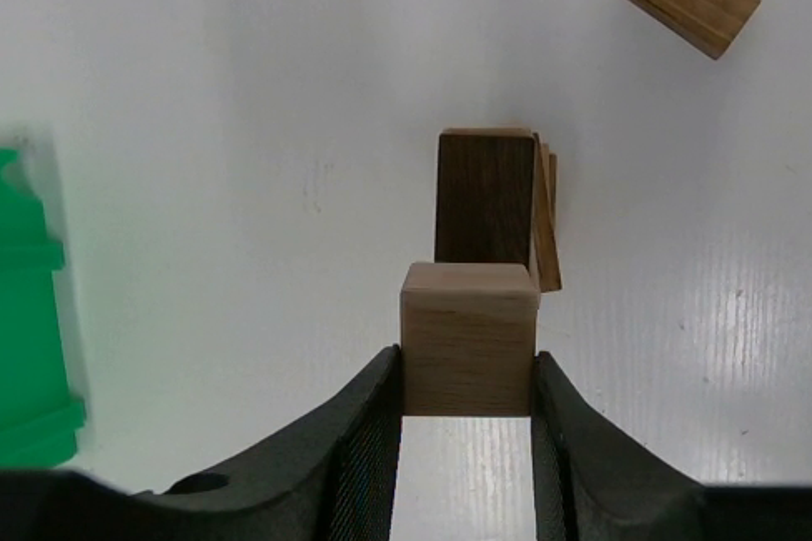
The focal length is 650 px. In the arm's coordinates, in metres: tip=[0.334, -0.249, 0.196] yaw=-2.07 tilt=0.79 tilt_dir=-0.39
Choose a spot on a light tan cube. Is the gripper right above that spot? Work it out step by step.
Light tan cube: pixel (468, 315)
Spot straight below the gripper: (467, 364)
Error right in the picture: about 0.001 m
Error up in the picture: about 0.012 m
Picture right, in the arm's axes = (cos(yaw), sin(yaw)) = (cos(-2.07), sin(-2.07)) = (-0.479, -0.878)
Picture up, in the arm's axes = (-sin(yaw), cos(yaw)) = (0.878, -0.479)
Move = error right * picture right + error up * picture up = 0.001 * (-0.479, -0.878) + 0.012 * (0.878, -0.479) = (0.010, -0.007) m
Target = tip + move = (0.334, -0.249) + (0.010, -0.007) = (0.344, -0.256) m
Distance to move = sqrt(0.010^2 + (-0.007)^2) = 0.012 m
Lined up (within 0.02 m)? 0.012 < 0.02, so yes
